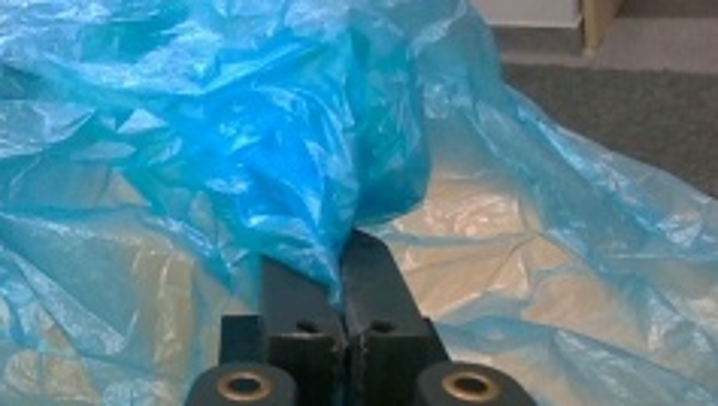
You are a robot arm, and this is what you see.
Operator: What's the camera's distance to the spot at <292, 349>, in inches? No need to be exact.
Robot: 3 in
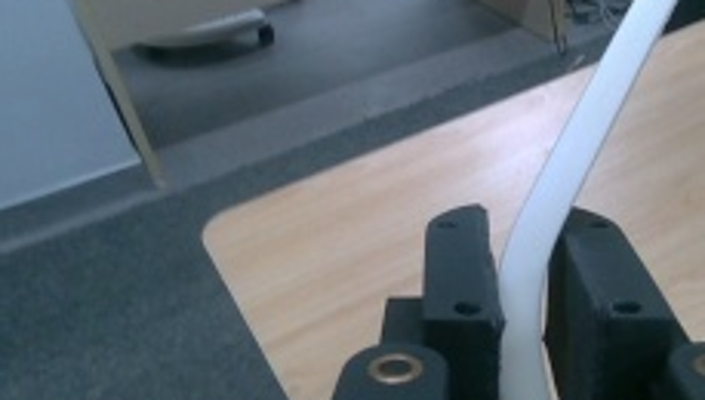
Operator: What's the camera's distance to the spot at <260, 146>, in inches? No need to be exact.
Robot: 65 in
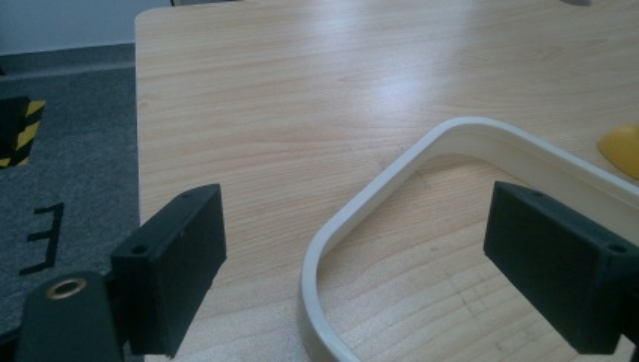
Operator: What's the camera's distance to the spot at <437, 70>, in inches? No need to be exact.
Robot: 12 in
